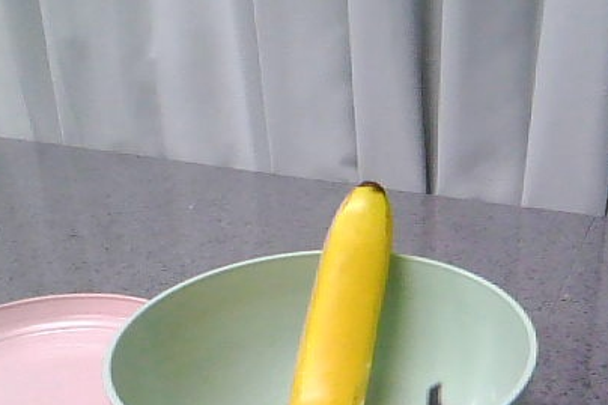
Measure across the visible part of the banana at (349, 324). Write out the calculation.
Physical size ≈ 3.8 cm
Edge pixels: (307, 317), (377, 330)
Size in pixels = √((377 - 307)² + (330 - 317)²) = 71 px
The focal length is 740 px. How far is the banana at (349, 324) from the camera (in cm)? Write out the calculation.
Depth = focal length · physical size / size in pixels = 740 · 3.8 / 71 = 39.6 cm
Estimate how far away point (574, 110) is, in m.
0.74
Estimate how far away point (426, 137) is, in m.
0.83
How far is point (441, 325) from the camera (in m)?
0.43
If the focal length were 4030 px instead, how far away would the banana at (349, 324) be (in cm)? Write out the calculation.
Depth = focal length · physical size / size in pixels = 4030 · 3.8 / 71 = 215.7 cm
